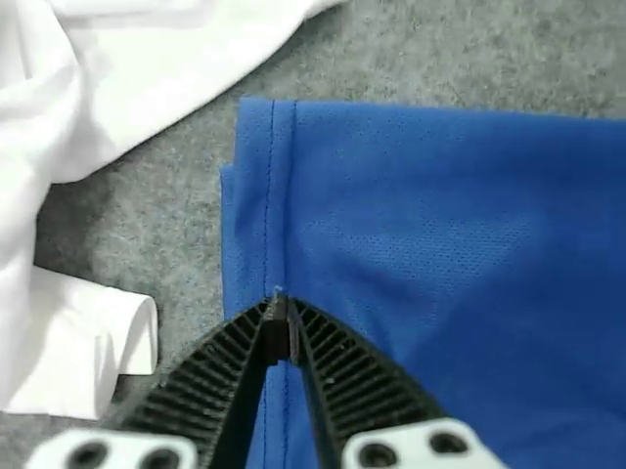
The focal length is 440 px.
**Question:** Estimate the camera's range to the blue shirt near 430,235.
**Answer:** 15.3cm.

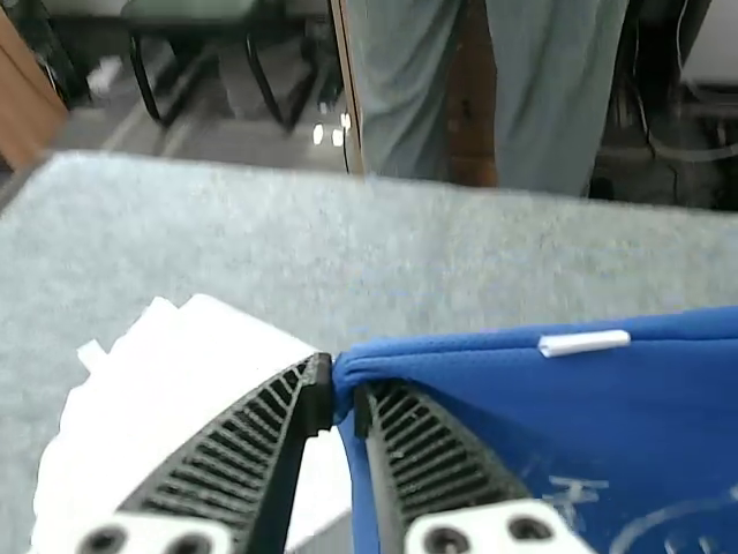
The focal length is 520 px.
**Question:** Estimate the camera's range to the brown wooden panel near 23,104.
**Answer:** 163.2cm.

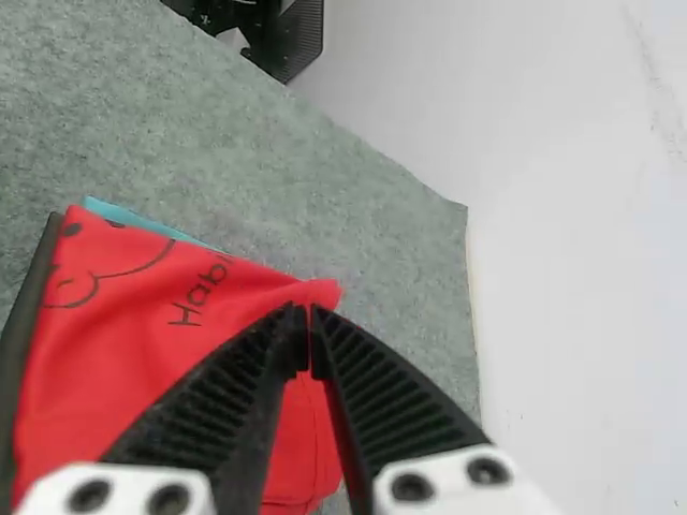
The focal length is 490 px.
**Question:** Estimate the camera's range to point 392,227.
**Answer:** 49.7cm.

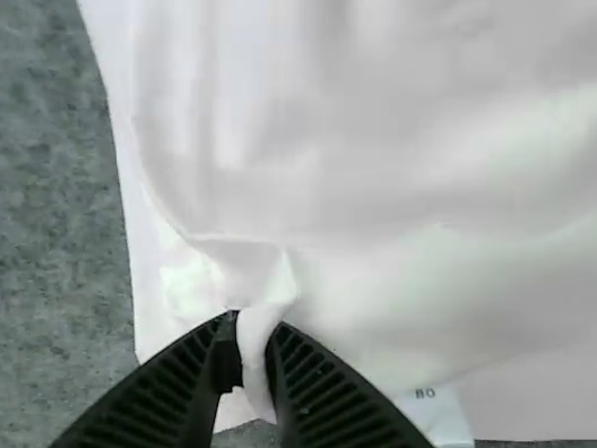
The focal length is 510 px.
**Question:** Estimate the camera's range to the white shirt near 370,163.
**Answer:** 12.9cm.

